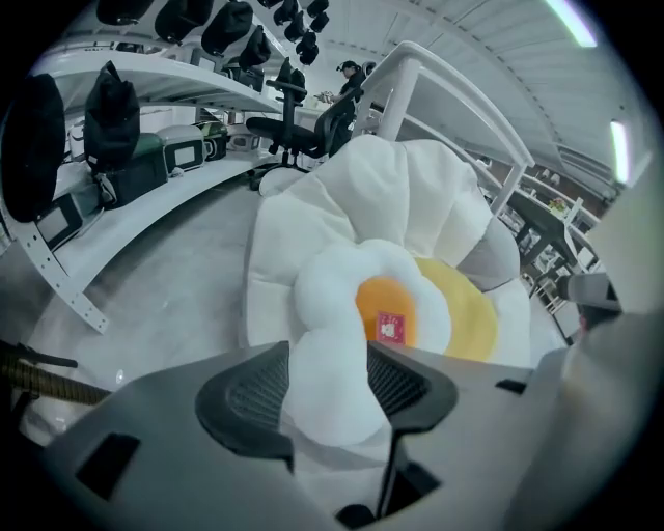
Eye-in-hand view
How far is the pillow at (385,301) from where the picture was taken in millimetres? 212
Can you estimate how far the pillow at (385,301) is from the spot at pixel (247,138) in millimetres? 1706
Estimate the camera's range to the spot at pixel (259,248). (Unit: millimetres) 224
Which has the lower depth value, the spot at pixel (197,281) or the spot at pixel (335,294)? spot at pixel (335,294)
